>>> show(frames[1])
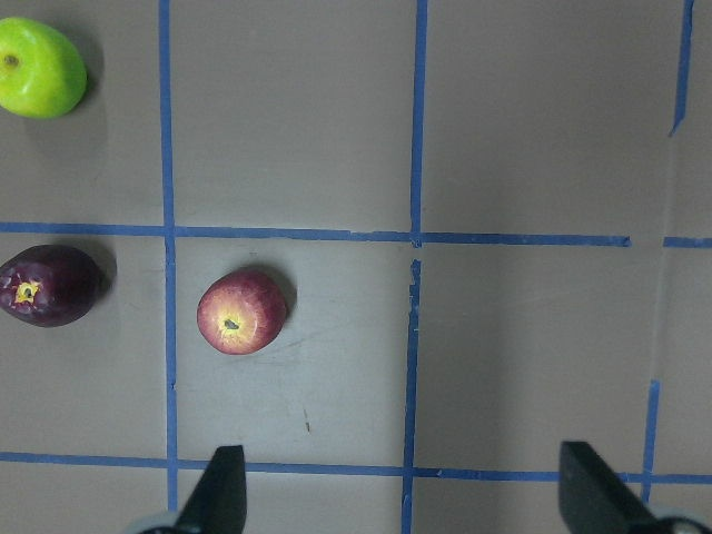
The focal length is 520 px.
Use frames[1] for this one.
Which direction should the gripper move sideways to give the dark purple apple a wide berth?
right

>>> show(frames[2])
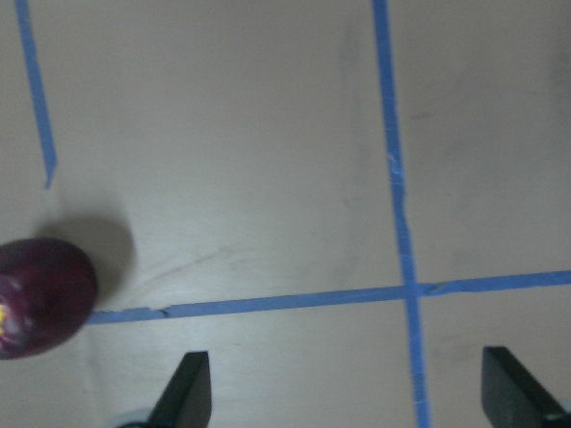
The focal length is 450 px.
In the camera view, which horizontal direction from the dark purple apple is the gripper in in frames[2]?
right

